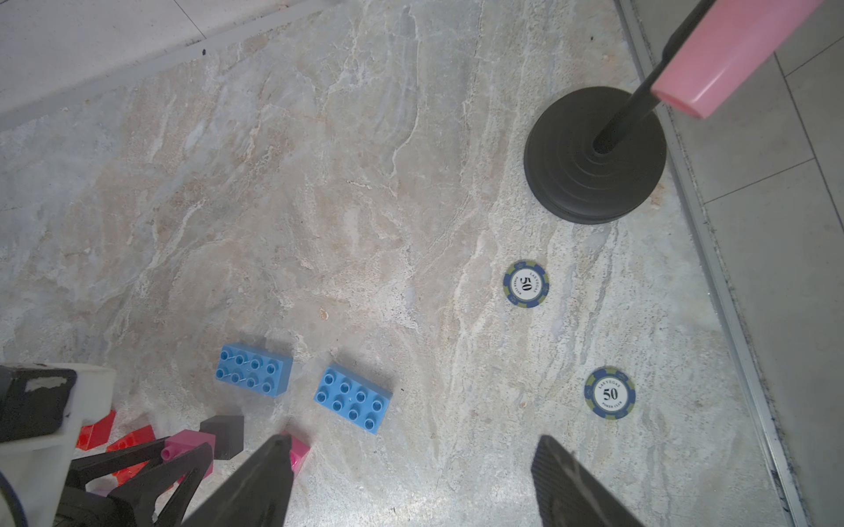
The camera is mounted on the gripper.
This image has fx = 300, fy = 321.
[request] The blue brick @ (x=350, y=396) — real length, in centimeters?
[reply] 6.3 centimeters.
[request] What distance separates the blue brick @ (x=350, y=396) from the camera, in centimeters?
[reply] 26.5 centimeters.
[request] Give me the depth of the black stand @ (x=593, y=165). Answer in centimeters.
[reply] 25.5 centimeters.
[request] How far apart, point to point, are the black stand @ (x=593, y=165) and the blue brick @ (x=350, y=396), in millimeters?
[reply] 284 millimeters.
